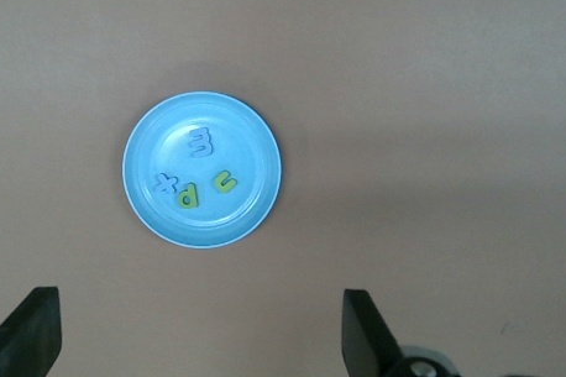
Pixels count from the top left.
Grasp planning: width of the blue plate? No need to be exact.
The blue plate is roughly 202 mm across.
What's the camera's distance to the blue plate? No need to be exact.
The blue plate sits 624 mm from the camera.
